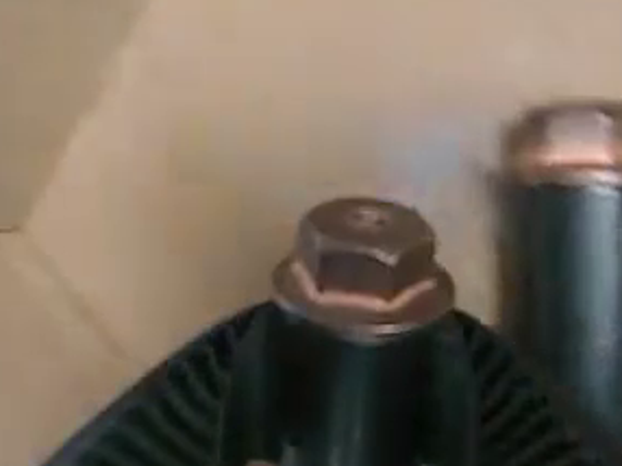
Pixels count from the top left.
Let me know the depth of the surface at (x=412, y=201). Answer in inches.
The surface at (x=412, y=201) sits about 6.3 inches away.

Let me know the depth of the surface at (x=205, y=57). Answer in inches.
The surface at (x=205, y=57) sits about 7.1 inches away.

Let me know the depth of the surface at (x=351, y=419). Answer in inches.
The surface at (x=351, y=419) sits about 4.5 inches away.

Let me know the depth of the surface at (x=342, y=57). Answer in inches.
The surface at (x=342, y=57) sits about 6.4 inches away.

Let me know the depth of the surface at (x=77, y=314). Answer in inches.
The surface at (x=77, y=314) sits about 7.6 inches away.

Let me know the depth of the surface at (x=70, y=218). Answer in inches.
The surface at (x=70, y=218) sits about 8.0 inches away.

